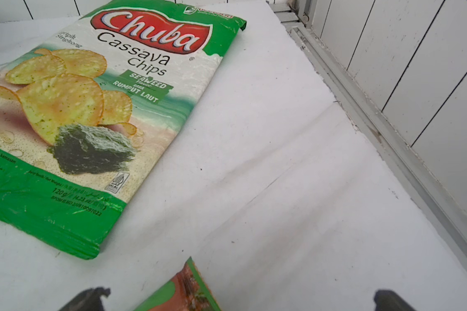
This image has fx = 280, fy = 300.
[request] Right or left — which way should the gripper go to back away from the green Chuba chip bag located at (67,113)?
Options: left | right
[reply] right
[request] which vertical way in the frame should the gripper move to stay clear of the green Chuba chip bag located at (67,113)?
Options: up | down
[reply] down
